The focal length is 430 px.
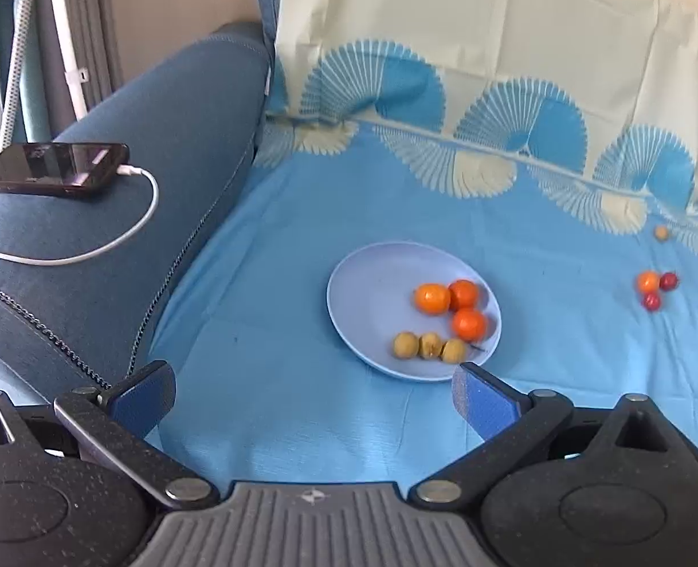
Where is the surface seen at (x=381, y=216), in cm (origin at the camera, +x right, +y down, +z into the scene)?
(4.6, -9.2, 58.5)

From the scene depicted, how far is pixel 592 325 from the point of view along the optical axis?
49.2cm

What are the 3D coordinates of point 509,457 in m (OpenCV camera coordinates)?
(0.029, 0.031, 0.068)

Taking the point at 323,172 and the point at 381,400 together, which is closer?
the point at 381,400

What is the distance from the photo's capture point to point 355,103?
0.691 m

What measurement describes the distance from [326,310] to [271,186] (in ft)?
0.732

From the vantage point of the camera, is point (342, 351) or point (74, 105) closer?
point (342, 351)

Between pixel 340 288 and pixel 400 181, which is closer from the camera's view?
pixel 340 288

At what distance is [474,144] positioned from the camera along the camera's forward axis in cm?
73.1

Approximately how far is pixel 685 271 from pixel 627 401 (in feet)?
2.401

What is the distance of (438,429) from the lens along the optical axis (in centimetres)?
38.0

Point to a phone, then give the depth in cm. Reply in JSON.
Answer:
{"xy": [54, 168], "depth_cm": 31.2}

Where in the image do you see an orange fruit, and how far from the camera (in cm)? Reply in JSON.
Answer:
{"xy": [647, 281], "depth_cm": 53.3}

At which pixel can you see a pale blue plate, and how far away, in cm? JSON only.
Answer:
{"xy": [369, 281], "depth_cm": 49.1}

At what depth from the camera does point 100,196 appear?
32.0cm

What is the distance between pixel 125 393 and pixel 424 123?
725 millimetres

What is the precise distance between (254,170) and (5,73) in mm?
620

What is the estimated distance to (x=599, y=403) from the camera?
41.0 cm

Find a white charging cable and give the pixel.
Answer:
(113, 244)

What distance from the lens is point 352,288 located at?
1.562 feet

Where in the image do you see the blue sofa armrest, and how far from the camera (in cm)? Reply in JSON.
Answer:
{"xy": [111, 201], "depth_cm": 32.4}

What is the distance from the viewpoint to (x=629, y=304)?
0.524 m
